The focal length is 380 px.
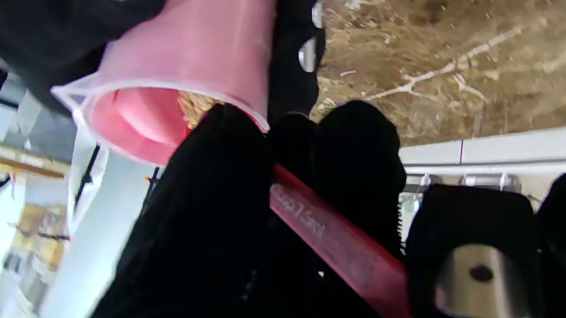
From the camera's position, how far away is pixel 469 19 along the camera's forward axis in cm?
31.6

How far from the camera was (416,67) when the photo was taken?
40.4cm

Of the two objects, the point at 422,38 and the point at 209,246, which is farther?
the point at 422,38

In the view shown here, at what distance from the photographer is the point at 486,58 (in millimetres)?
360

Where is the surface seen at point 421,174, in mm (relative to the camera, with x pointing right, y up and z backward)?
(263, -29, -691)

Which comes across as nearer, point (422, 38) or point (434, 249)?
point (434, 249)

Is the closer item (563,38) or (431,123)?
(563,38)

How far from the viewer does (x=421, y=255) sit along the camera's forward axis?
0.06m

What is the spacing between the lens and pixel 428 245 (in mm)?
58

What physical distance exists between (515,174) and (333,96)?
1.064 ft

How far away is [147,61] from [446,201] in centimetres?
10.8

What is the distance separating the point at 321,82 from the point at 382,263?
1.423ft

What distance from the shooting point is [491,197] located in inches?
2.37

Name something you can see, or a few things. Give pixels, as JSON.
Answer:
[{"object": "pink cup", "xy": [192, 51]}]

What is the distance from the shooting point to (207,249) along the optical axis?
70 mm

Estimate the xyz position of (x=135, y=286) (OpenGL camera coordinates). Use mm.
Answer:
(-23, -21, -65)

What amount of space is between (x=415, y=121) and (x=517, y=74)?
7.05 inches

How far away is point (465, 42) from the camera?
345mm
